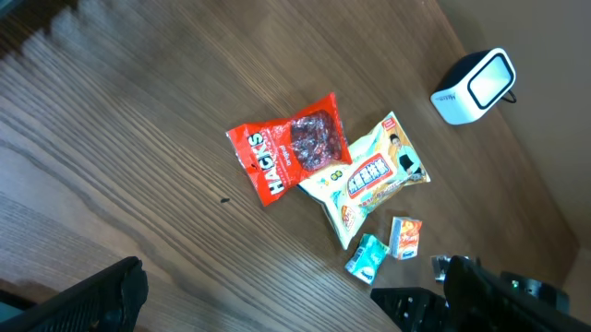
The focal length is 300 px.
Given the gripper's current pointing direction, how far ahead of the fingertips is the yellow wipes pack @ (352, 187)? 338mm ahead.
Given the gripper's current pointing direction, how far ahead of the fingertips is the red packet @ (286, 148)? 309mm ahead.
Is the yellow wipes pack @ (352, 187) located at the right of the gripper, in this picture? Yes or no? Yes
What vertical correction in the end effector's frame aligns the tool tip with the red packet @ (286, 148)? The gripper's vertical error to the red packet @ (286, 148), expressed in its own frame, is 85mm down.
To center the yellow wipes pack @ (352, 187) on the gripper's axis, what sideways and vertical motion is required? Move the gripper 88mm to the right and 165mm down.
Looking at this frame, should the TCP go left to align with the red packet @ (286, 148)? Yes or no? Yes
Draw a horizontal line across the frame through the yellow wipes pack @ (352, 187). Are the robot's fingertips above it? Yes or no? No.
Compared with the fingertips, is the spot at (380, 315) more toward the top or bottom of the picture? The spot at (380, 315) is closer to the bottom edge than the fingertips.
